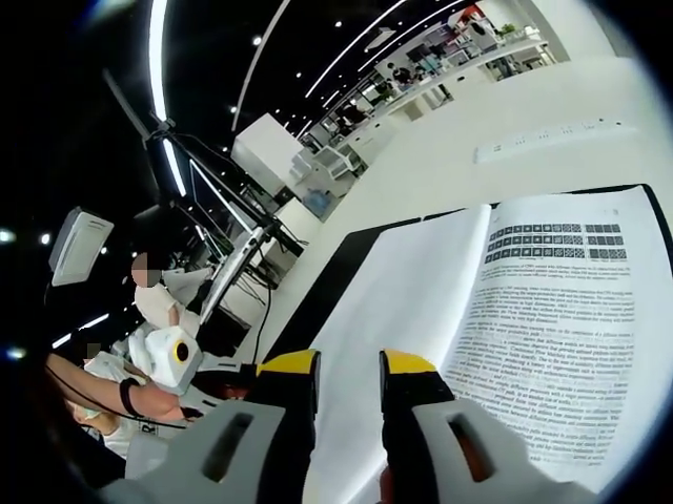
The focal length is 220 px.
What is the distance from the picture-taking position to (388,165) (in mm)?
586

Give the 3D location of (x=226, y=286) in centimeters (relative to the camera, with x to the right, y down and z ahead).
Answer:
(-26.3, 6.5, 44.1)

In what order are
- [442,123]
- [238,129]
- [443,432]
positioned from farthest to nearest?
[238,129]
[442,123]
[443,432]

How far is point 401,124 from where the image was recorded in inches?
85.79

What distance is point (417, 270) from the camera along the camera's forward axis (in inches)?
8.73

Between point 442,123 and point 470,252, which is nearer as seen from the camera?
point 470,252

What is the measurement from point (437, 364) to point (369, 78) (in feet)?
19.15

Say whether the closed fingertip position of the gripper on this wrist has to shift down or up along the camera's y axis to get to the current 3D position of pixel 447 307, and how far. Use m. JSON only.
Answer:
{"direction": "up", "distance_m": 0.022}

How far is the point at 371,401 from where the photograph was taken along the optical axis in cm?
14.8

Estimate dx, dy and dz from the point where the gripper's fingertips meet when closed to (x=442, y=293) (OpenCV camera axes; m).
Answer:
(0.078, -0.031, 0.049)

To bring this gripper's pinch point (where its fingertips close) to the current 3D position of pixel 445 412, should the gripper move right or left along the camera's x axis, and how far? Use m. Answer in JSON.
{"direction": "right", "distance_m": 0.032}

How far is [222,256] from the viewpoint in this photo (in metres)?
1.25

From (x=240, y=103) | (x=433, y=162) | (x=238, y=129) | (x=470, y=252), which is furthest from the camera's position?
(x=238, y=129)

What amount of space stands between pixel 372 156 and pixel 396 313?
278.5 cm

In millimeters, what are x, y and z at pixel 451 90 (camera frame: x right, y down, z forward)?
(989, -1547, 1455)

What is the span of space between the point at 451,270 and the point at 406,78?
17.996ft

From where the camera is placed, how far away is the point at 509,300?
0.12 m

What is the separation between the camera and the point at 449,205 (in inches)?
10.30

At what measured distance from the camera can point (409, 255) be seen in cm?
25.0

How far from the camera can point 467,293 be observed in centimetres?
15.2

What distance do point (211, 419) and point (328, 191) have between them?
400.9 centimetres

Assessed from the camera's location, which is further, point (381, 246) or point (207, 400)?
point (381, 246)

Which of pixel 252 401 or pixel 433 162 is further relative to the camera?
pixel 433 162

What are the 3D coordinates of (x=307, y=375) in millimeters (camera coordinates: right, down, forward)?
(-15, 49, 81)

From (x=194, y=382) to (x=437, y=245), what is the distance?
330 mm

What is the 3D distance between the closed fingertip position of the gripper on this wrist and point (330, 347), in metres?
0.12

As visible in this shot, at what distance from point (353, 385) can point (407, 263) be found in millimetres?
143
